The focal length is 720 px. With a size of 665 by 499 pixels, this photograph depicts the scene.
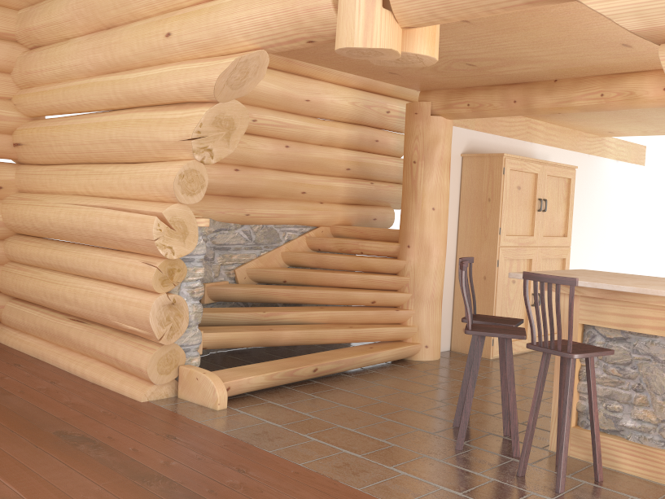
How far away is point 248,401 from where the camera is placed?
608 centimetres

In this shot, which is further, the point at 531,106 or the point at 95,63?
the point at 531,106

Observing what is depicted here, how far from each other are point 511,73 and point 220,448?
4367mm

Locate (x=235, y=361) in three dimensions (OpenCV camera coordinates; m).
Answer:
(-1.02, 1.17, 7.62)

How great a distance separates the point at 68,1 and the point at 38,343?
11.1 ft

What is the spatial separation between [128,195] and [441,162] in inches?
138

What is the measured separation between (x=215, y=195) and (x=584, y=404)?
4.43m

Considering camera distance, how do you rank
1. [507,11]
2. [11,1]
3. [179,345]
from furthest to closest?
[11,1], [179,345], [507,11]

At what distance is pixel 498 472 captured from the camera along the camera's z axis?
470 centimetres

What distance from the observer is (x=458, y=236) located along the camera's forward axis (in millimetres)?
8756

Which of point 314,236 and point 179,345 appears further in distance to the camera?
point 314,236

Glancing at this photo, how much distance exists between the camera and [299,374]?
21.7 feet

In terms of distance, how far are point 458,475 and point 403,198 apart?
13.8ft

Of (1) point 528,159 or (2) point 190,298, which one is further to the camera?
(1) point 528,159

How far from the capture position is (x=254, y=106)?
8.03 metres

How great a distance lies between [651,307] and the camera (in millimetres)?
4692

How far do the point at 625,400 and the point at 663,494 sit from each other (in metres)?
0.64

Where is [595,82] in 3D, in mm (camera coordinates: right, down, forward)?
(2459, -1560, 6686)

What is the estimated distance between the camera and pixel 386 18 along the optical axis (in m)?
4.16

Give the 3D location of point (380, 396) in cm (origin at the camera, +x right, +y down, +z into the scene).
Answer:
(43, 131, 646)

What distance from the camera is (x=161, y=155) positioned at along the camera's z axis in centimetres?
605

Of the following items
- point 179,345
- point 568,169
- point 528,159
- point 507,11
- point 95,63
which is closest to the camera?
point 507,11

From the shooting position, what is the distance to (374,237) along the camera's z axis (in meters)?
8.69
